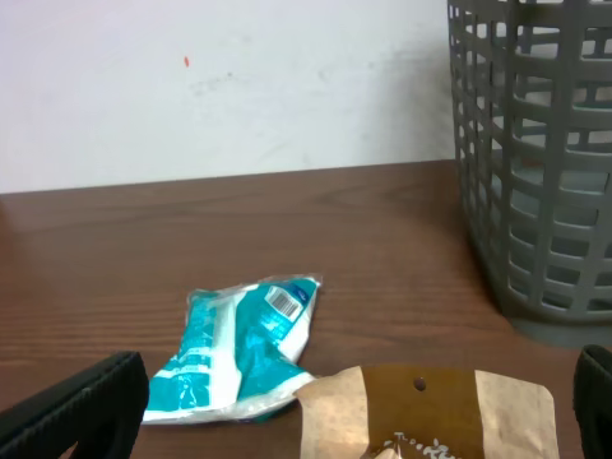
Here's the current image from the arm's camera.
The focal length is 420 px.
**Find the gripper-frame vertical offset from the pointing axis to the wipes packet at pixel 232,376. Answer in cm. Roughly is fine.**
Down by 12 cm.

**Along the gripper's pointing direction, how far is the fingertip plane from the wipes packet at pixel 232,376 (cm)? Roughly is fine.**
12 cm.

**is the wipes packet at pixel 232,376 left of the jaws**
Yes.

